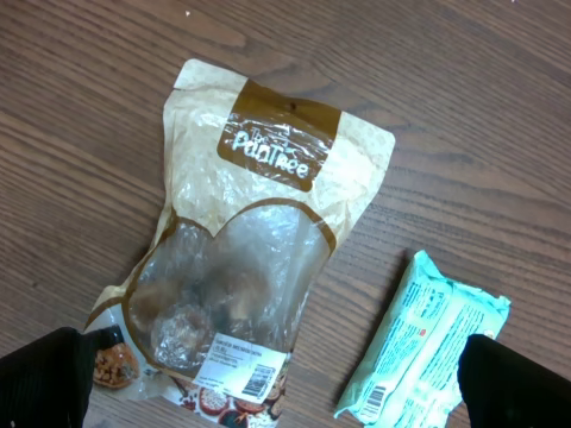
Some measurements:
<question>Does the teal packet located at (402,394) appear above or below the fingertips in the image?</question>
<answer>below</answer>
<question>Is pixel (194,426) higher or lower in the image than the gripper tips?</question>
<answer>lower</answer>
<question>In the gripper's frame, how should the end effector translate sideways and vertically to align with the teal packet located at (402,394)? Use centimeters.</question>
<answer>8.9 centimeters right / 15.4 centimeters down</answer>
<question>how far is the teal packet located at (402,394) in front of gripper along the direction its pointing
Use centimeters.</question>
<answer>around 11.1 centimeters</answer>
